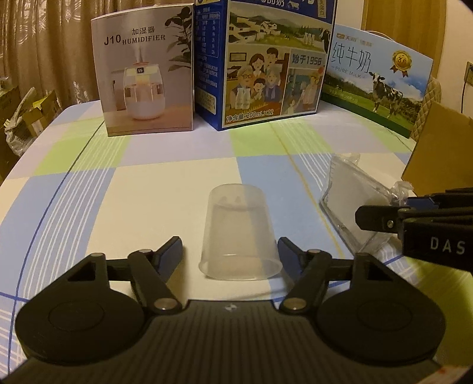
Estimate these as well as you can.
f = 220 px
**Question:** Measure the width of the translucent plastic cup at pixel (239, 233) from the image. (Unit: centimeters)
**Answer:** I'd put it at 5.0 centimeters.

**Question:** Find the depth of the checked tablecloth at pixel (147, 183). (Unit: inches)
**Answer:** About 8.8 inches.

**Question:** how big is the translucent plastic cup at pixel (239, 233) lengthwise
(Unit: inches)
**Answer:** Maybe 3.0 inches.

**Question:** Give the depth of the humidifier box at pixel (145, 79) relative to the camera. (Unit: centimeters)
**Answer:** Somewhere near 25.0 centimeters.

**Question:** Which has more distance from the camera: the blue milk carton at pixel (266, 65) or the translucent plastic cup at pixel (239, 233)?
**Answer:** The blue milk carton is the farther one.

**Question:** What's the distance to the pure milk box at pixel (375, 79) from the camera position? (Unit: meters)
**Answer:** Approximately 0.368 meters.

